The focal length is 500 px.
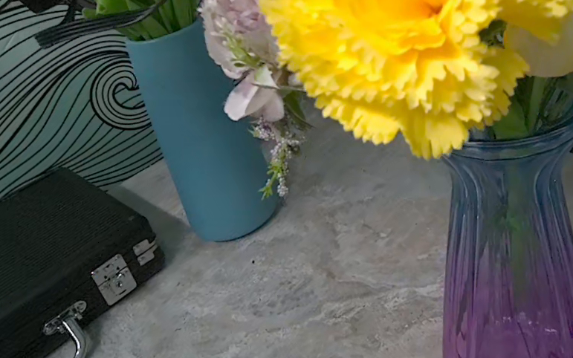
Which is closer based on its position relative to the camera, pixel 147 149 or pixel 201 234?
pixel 201 234

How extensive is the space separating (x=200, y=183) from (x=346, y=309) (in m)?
0.20

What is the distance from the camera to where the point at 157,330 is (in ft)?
1.69

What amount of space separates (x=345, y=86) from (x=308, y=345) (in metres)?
0.37

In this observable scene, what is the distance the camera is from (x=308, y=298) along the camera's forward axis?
48.9 cm

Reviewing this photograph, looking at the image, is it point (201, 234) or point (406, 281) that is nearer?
point (406, 281)

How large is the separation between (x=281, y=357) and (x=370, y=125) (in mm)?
366

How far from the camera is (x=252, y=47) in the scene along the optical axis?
215 mm

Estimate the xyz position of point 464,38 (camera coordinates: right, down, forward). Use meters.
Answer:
(0.039, -0.028, 0.101)

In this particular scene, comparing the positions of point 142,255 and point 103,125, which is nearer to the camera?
point 142,255

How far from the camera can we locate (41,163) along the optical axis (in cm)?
73.9

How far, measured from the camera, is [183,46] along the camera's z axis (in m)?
0.48

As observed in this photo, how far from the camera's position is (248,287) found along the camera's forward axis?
52.3 centimetres

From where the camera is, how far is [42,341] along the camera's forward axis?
512 mm

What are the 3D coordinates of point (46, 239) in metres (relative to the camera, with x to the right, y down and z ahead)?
(-0.219, 0.051, 0.556)

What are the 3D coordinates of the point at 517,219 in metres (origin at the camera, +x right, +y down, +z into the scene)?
(0.126, 0.021, 0.254)

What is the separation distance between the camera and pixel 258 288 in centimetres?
51.9

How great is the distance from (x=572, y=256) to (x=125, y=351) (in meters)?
0.40

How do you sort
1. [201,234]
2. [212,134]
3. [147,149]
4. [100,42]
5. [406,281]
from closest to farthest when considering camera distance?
[406,281] → [212,134] → [201,234] → [100,42] → [147,149]

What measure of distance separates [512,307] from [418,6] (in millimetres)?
231

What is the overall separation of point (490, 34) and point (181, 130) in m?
0.43

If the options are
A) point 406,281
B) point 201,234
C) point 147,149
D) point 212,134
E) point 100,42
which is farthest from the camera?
point 147,149

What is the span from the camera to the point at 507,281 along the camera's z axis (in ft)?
0.90
